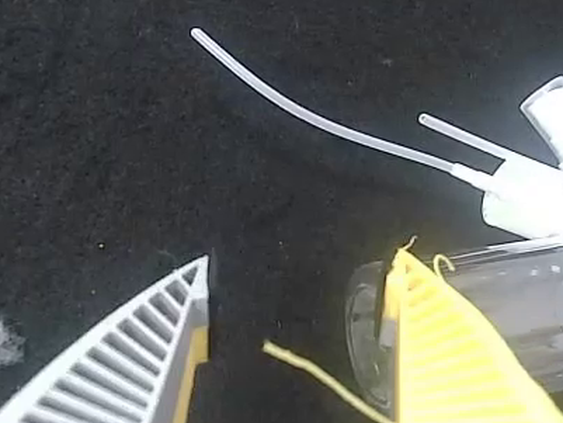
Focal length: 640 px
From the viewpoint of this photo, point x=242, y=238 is 0.194 meters away.
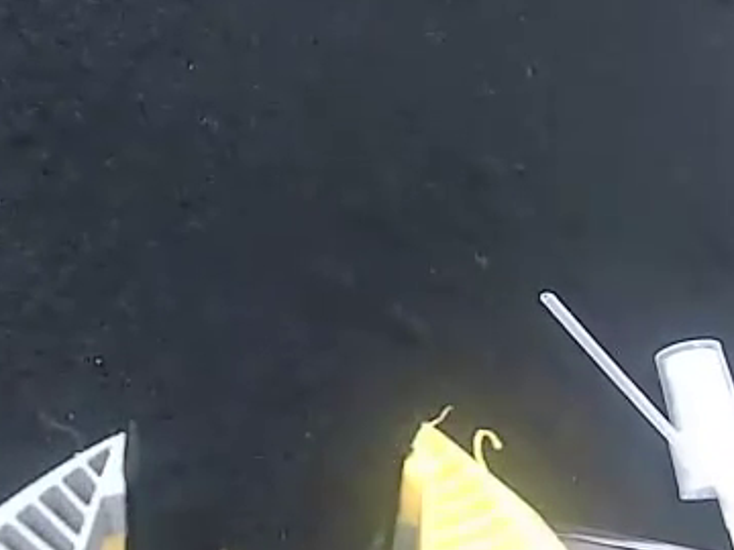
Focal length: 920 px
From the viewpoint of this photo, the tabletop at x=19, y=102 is 0.207 meters away.
